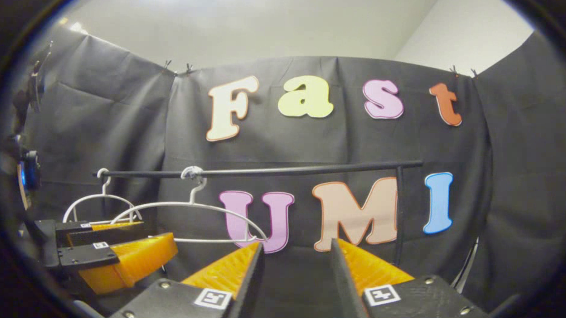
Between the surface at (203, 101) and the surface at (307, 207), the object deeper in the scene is the surface at (203, 101).
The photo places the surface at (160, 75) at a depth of 0.855m.
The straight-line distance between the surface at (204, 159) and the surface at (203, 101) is 0.348m.
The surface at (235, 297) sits 0.070m from the camera.
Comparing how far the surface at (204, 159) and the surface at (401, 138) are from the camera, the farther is the surface at (204, 159).
